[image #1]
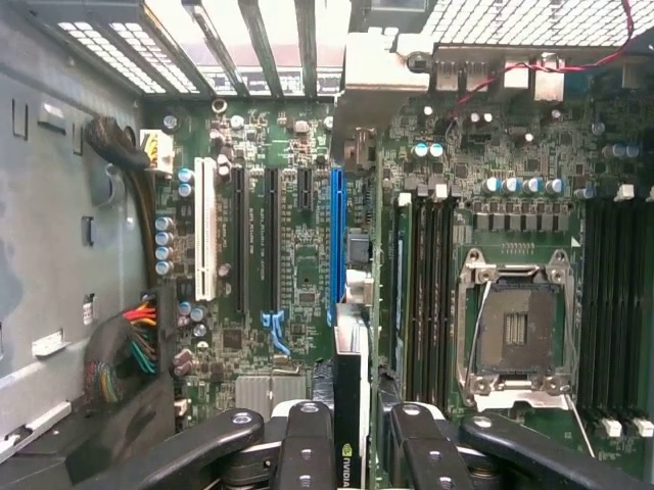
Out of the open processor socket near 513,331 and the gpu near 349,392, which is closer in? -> The gpu
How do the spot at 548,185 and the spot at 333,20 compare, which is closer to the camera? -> The spot at 333,20
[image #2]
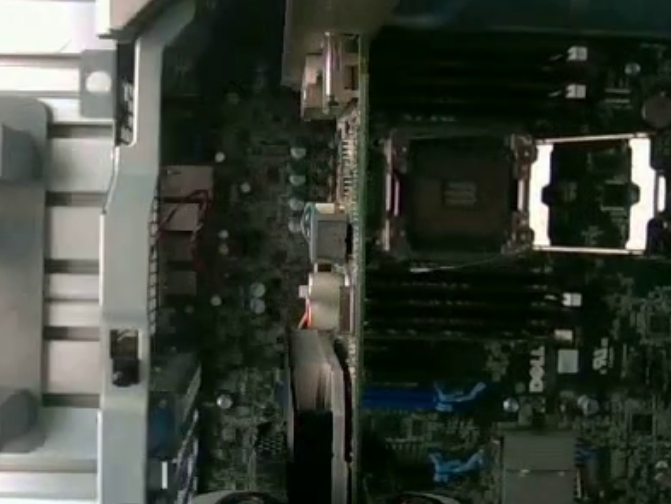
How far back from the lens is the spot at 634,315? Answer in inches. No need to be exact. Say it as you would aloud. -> Sixteen inches
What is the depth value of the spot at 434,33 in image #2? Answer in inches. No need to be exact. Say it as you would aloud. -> Fifteen inches
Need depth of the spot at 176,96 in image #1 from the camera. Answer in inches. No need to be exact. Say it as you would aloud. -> Ten inches
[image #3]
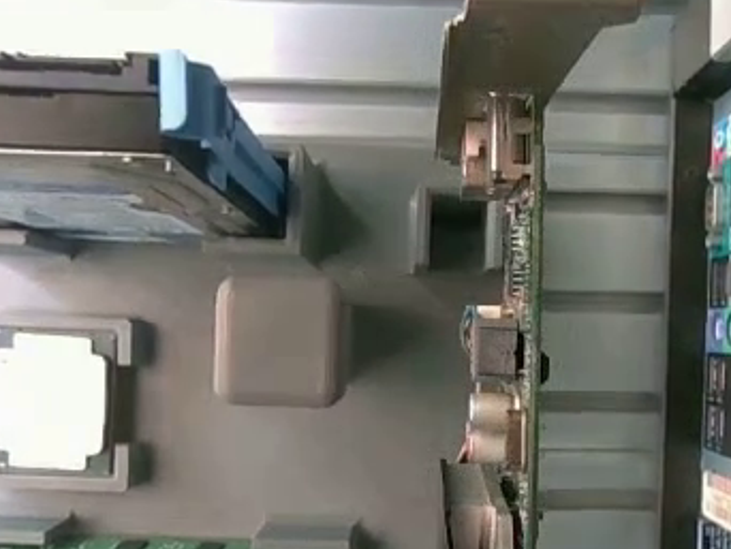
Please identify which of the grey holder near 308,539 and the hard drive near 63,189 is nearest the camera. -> The hard drive
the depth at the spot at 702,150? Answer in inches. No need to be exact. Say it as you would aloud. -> Twelve inches
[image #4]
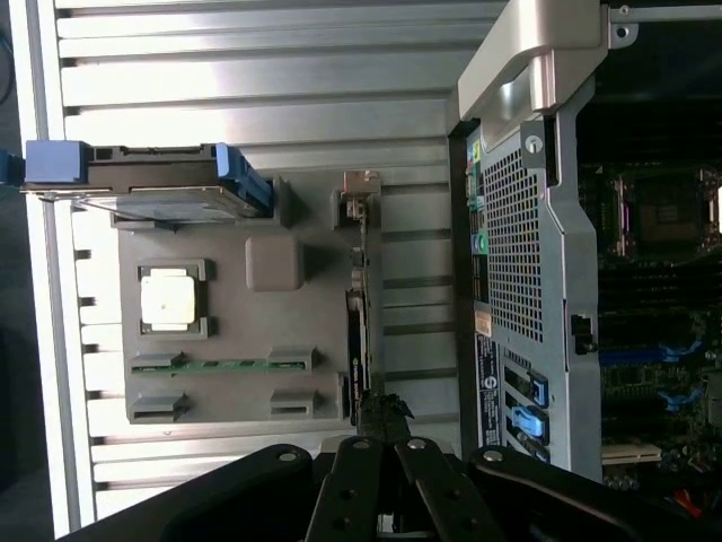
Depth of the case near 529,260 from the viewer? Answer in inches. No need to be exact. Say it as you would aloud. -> Ten inches
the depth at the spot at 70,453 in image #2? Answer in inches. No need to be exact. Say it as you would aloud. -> Fifteen inches
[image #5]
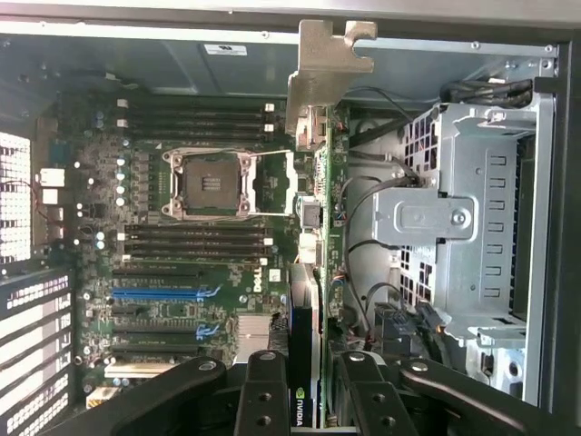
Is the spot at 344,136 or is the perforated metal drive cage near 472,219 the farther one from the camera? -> The spot at 344,136
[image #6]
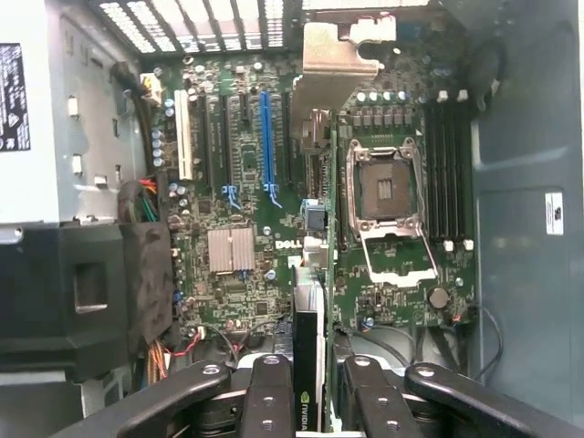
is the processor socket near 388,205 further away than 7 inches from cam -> Yes
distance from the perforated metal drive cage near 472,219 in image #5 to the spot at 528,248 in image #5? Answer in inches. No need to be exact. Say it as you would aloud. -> Two inches
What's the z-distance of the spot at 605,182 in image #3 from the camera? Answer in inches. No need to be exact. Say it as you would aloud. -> Thirteen inches
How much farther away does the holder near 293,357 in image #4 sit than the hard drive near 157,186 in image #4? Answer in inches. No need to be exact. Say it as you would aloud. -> Five inches
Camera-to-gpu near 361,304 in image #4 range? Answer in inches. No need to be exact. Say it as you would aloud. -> Twelve inches
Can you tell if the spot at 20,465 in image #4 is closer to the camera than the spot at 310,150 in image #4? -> No
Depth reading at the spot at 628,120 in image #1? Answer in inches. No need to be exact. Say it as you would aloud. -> Ten inches
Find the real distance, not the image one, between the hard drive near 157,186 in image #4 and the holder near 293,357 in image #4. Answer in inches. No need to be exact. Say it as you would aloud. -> Seven inches
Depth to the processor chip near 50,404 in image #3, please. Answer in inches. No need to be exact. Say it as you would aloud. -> Thirteen inches
